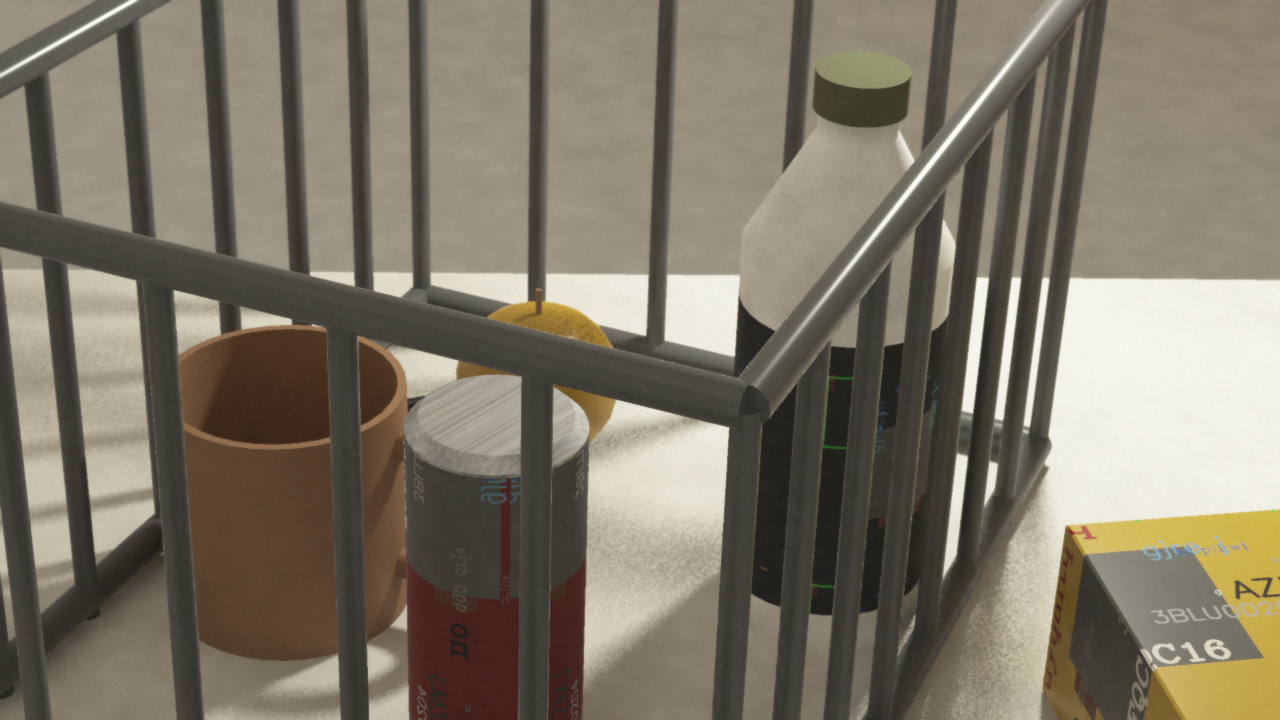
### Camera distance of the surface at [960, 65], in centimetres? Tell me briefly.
Depth: 295.7 centimeters.

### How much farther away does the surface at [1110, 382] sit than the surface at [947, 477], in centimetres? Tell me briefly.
by 21.4 centimeters

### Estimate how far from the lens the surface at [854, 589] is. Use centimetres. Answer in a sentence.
I'd say 68.2 centimeters.

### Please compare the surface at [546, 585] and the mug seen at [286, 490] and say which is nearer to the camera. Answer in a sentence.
The closer one is the surface at [546, 585].

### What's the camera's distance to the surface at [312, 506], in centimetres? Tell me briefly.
Looks like 77.3 centimeters.

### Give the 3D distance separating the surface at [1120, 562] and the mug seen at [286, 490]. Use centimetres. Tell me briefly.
Around 26.5 centimeters.

